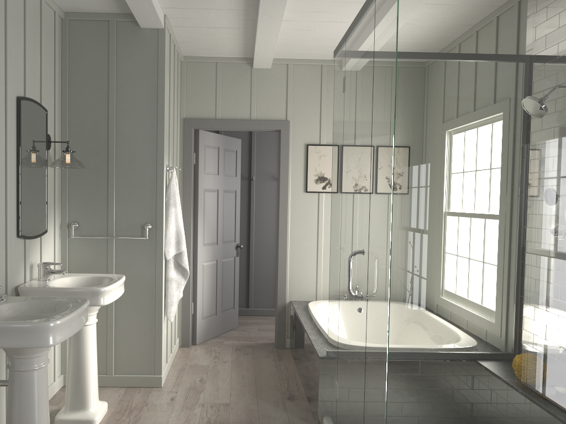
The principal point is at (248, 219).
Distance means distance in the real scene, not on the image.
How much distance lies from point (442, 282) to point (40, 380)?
1850mm

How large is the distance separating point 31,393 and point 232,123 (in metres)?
3.05

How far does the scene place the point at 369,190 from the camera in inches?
84.3

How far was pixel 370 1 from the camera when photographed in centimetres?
217

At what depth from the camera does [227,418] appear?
320 cm

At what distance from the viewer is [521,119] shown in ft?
5.97

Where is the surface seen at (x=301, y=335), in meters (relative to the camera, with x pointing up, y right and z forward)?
(-0.93, 0.42, 3.92)

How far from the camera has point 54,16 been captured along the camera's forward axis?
3.43 m

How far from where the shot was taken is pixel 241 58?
15.2 feet

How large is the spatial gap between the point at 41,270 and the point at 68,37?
1.73 meters

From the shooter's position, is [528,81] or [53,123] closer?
[528,81]

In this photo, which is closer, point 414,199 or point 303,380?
point 414,199

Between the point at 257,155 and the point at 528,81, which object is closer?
the point at 528,81

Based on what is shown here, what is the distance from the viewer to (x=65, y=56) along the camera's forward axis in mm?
3584

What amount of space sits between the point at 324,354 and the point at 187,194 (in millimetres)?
2181

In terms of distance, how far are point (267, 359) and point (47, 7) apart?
3.29 meters

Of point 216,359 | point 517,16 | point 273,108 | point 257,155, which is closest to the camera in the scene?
point 517,16

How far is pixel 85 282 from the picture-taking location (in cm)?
333

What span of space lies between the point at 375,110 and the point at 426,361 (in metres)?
1.03

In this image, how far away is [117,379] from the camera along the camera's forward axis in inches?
145

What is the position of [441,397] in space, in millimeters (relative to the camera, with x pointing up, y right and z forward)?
(-678, 733, 1857)

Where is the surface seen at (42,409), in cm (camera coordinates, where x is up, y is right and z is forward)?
(-90, -98, 232)

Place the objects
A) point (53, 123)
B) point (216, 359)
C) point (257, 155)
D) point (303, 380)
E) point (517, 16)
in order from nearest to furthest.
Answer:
point (517, 16) < point (53, 123) < point (303, 380) < point (216, 359) < point (257, 155)
